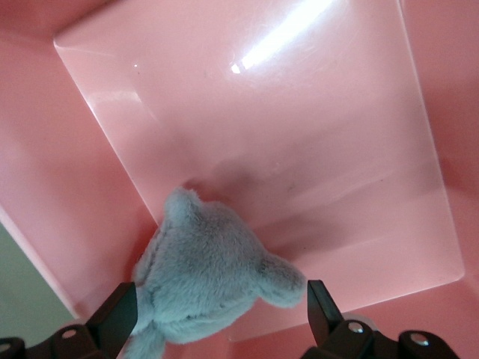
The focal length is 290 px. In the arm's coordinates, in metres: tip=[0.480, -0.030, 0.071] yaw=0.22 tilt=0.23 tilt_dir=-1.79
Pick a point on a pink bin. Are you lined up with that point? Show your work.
Pink bin: pixel (323, 116)
Where the gripper would land: (225, 272)
Error right in the picture: about 0.062 m
Error up in the picture: about 0.086 m
Picture right, in the arm's axes = (cos(yaw), sin(yaw)) = (cos(0.22), sin(0.22)) = (0.976, 0.218)
Picture up, in the arm's axes = (-sin(yaw), cos(yaw)) = (-0.218, 0.976)
Move = error right * picture right + error up * picture up = 0.062 * (0.976, 0.218) + 0.086 * (-0.218, 0.976) = (0.042, 0.097) m
New position = tip + move = (0.480, -0.030) + (0.042, 0.097) = (0.522, 0.067) m
Length of the move = sqrt(0.042^2 + 0.097^2) = 0.106 m
Lined up (within 0.02 m)? 0.106 >= 0.02, so no
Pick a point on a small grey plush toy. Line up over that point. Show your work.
Small grey plush toy: pixel (203, 269)
Where the gripper would land: (225, 272)
Error right in the picture: about -0.013 m
Error up in the picture: about 0.003 m
Picture right, in the arm's axes = (cos(yaw), sin(yaw)) = (cos(0.22), sin(0.22)) = (0.976, 0.218)
Picture up, in the arm's axes = (-sin(yaw), cos(yaw)) = (-0.218, 0.976)
Move = error right * picture right + error up * picture up = -0.013 * (0.976, 0.218) + 0.003 * (-0.218, 0.976) = (-0.013, 0.000) m
New position = tip + move = (0.480, -0.030) + (-0.013, 0.000) = (0.467, -0.030) m
Length of the move = sqrt((-0.013)^2 + 0.000^2) = 0.013 m
Lined up already (within 0.02 m)? 0.013 < 0.02, so yes
